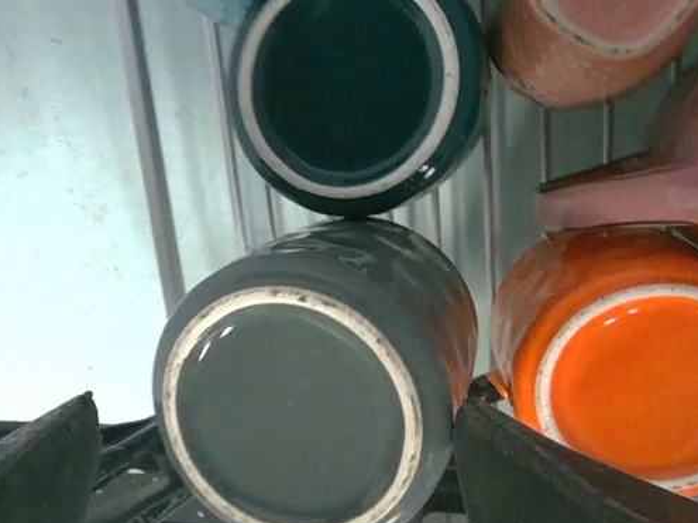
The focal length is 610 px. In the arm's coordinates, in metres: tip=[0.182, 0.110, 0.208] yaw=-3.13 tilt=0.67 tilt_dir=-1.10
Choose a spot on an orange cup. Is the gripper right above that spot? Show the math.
Orange cup: at (647, 348)
Spot straight below the gripper: (284, 396)
Offset right in the image ≈ 0.095 m
Offset up in the image ≈ 0.003 m
Image right, in the arm's axes = (cos(yaw), sin(yaw)) = (cos(-3.13), sin(-3.13)) = (-1.000, -0.012)
Image up, in the arm's axes = (-sin(yaw), cos(yaw)) = (0.012, -1.000)
Move = offset right × image right + offset up × image up = 0.095 × (-1.000, -0.012) + 0.003 × (0.012, -1.000) = (-0.095, -0.004) m
New position = tip + move = (0.182, 0.110) + (-0.095, -0.004) = (0.087, 0.106) m
Length of the move = √((-0.095)² + (-0.004)²) = 0.095 m
Lined up (within 0.02 m)? 0.095 ≥ 0.02, so no
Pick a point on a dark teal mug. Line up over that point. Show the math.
Dark teal mug: at (357, 81)
Spot straight below the gripper: (284, 396)
Offset right in the image ≈ 0.003 m
Offset up in the image ≈ 0.081 m
Image right, in the arm's axes = (cos(yaw), sin(yaw)) = (cos(-3.13), sin(-3.13)) = (-1.000, -0.012)
Image up, in the arm's axes = (-sin(yaw), cos(yaw)) = (0.012, -1.000)
Move = offset right × image right + offset up × image up = 0.003 × (-1.000, -0.012) + 0.081 × (0.012, -1.000) = (-0.002, -0.081) m
New position = tip + move = (0.182, 0.110) + (-0.002, -0.081) = (0.180, 0.029) m
Length of the move = √((-0.002)² + (-0.081)²) = 0.081 m
Already lined up (within 0.02 m)? 0.081 ≥ 0.02, so no
